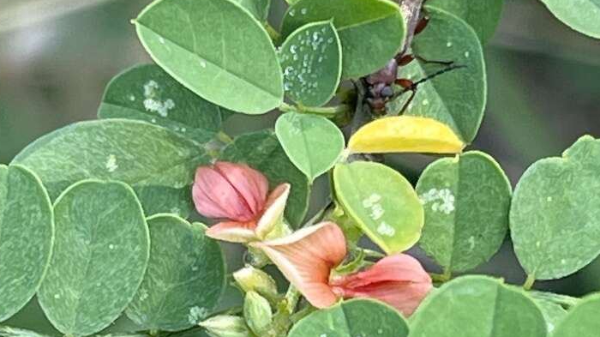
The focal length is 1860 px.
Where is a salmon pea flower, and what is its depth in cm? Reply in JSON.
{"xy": [337, 285], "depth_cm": 11.9}
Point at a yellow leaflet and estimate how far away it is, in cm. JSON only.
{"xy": [405, 138], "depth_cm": 11.8}
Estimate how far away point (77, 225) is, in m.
0.121
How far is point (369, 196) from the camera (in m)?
0.117
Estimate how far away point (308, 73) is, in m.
0.122
